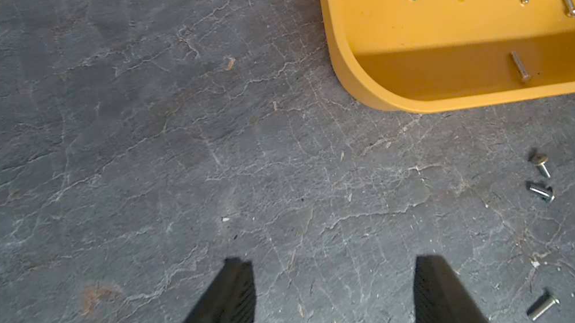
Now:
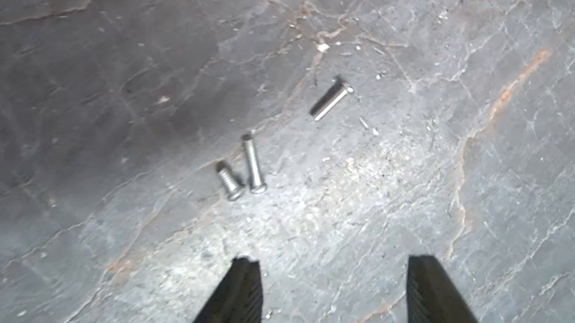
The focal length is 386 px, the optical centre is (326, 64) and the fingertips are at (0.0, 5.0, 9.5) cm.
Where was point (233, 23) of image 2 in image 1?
[482, 236]
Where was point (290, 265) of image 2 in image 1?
out of view
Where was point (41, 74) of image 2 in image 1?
[378, 249]
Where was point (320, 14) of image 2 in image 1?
[534, 239]
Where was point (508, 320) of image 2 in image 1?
out of view
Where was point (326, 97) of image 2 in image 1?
[538, 303]
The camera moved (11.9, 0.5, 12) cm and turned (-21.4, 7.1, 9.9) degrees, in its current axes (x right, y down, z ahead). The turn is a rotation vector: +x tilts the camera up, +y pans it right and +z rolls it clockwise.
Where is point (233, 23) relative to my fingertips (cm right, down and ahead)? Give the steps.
In image 1: (482, 236)
Lens distortion: small
With the camera's turn undone = (482, 236) rotated by (21.4, -7.1, -9.9) degrees = (432, 57)
Parallax in x = 432 - 233 = 199 px
Pixels from centre = 432 - 326 = 106 px
Depth = (focal length * move right - pixels from centre * move ahead) / parallax = (386 * 11.9 - 106 * 12) / 199 = (4593.4 - 1272) / 199 = 3321.4 / 199 = 16.7 cm
Right of the camera = (x - centre x) * depth / focal length = (233 - 326) * 16.7 / 386 = -4.0 cm
Down from the camera = (y - centre y) * depth / focal length = (23 - 64) * 16.7 / 386 = -1.8 cm
Offset = (right, down, depth) - fingertips = (-4.0, -1.8, 16.7) - (0.0, 5.0, 9.5) = (-4.0, -6.8, 7.2) cm
Between the fingers? no
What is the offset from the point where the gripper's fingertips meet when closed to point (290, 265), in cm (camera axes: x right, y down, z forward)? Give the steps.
In image 1: out of view, so can't triangulate
Depth ~ 18.0 cm
Right of the camera ~ -1.7 cm
Down from the camera ~ 8.8 cm
Offset = (right, down, depth) - fingertips = (-1.7, 8.8, 18.0) - (0.0, 5.0, 9.5) = (-1.7, 3.8, 8.5) cm
Between the fingers? no
